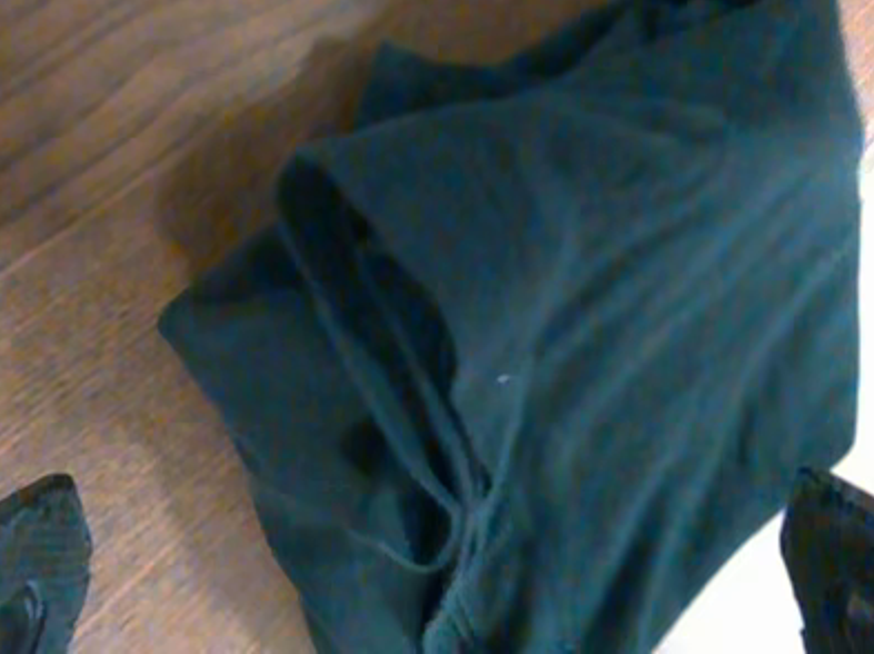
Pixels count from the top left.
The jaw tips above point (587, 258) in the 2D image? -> No.
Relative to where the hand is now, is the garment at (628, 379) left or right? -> That's right.
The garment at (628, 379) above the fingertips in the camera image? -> Yes.
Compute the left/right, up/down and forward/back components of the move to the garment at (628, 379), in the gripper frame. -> The gripper should go 1.8 inches to the right, 1.1 inches down and 2.7 inches forward.
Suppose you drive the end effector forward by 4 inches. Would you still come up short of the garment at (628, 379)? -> no
